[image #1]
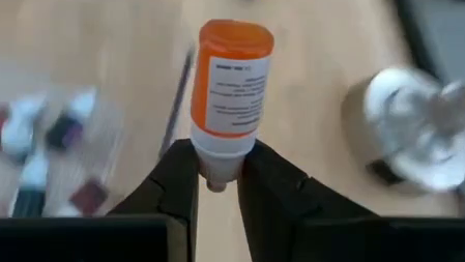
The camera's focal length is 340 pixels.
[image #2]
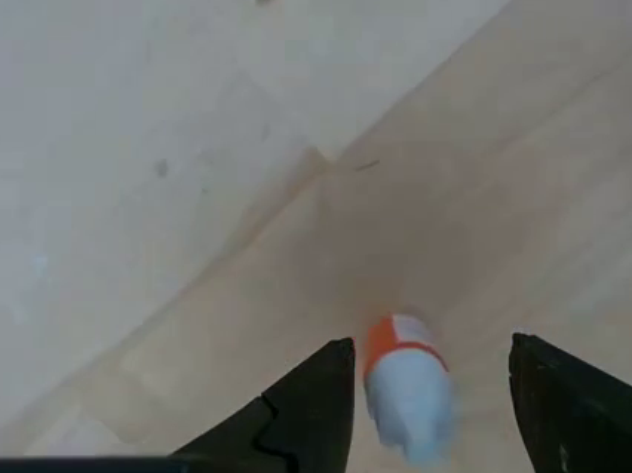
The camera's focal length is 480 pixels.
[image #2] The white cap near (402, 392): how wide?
1.6 cm
